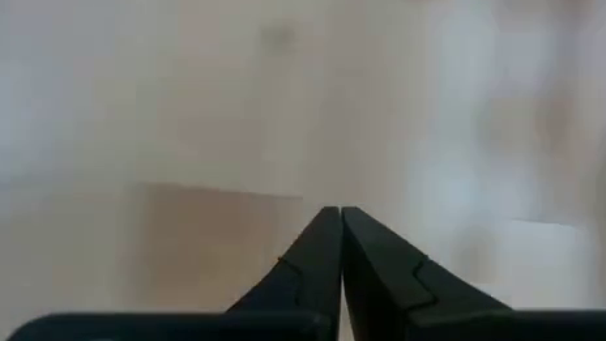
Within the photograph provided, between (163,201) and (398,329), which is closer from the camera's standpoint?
(398,329)

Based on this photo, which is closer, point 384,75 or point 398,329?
point 398,329

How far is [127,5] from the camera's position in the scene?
0.359 feet

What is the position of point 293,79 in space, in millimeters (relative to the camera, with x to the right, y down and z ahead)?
(-3, -28, 128)

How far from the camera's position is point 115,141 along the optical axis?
112mm

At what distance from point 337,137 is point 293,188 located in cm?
2.2

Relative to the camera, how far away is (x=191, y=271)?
124mm

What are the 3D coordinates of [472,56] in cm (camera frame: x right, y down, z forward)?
(6.2, -4.2, 15.2)

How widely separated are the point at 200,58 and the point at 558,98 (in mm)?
144

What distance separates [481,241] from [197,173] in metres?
0.110

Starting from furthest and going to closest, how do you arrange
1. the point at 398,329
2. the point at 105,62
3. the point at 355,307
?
the point at 105,62, the point at 355,307, the point at 398,329

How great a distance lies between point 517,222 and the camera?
169 mm

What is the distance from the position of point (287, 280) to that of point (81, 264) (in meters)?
0.072

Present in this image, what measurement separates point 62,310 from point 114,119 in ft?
0.170

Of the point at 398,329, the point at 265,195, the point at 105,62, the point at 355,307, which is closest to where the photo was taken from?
the point at 398,329

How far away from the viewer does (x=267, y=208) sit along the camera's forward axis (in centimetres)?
13.0

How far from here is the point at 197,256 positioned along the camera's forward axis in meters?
0.124

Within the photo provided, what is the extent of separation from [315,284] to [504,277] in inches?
5.18

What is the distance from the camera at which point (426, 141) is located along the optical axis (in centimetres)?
14.9

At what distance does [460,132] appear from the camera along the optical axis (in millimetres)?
154

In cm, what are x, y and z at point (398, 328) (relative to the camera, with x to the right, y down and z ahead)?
(1.5, 2.4, 6.5)

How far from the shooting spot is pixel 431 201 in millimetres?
152

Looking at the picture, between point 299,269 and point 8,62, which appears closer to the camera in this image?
point 299,269
